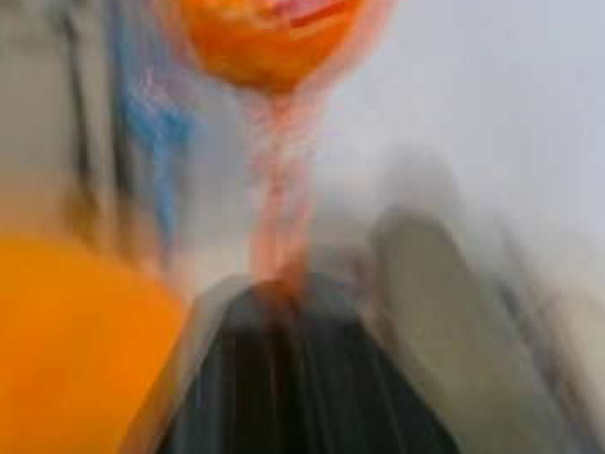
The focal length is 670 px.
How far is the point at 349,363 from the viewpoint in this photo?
7.1 cm

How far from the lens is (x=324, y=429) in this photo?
0.219ft

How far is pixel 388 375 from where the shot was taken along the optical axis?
0.071 m

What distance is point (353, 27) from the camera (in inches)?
4.33

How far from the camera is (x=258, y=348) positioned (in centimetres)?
7.6

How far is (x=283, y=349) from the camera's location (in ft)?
0.249

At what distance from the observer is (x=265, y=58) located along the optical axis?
0.350 feet

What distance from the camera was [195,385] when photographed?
6.9 cm

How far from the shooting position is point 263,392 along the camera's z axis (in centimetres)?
7.2
